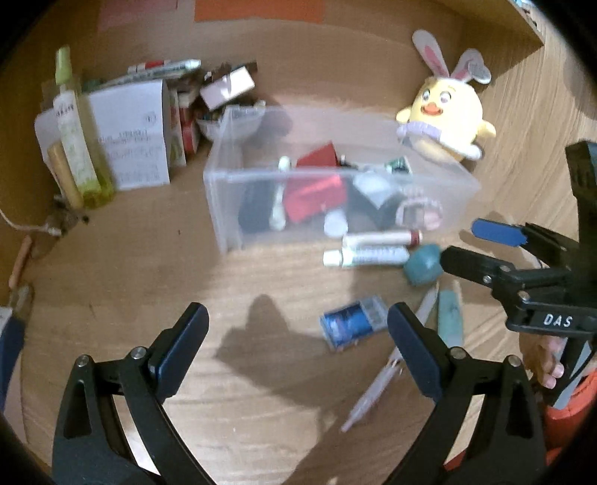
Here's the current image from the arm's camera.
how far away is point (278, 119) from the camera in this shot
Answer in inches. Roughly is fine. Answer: 10 in
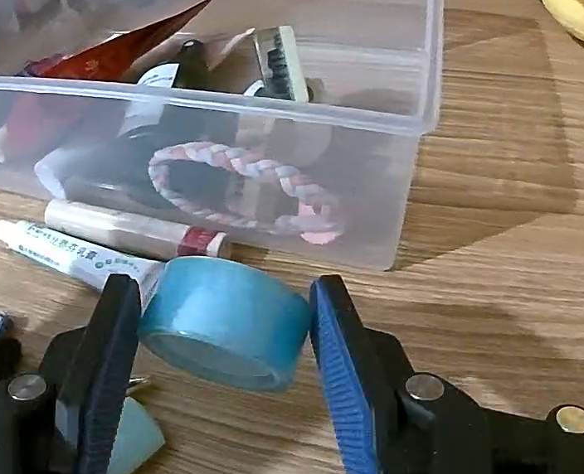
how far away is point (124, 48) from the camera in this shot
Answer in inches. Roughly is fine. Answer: 9 in
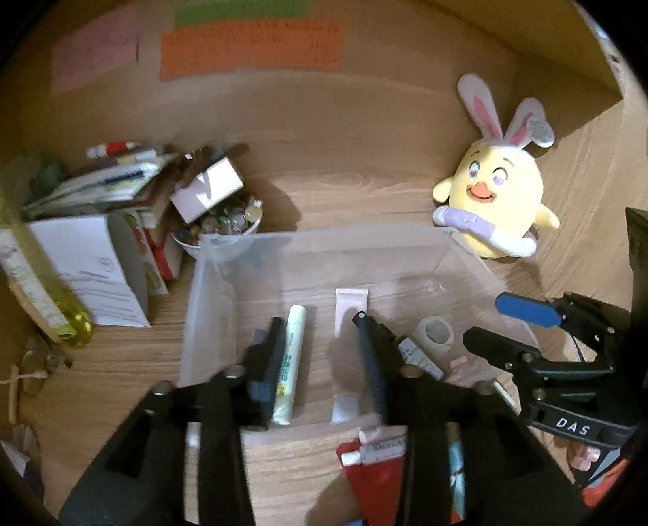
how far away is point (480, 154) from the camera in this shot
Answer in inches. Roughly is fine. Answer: 11 in
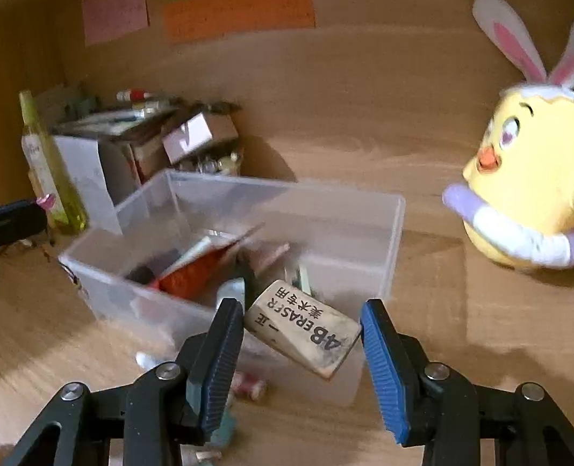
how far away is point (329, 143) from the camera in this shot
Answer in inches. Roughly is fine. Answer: 16 in
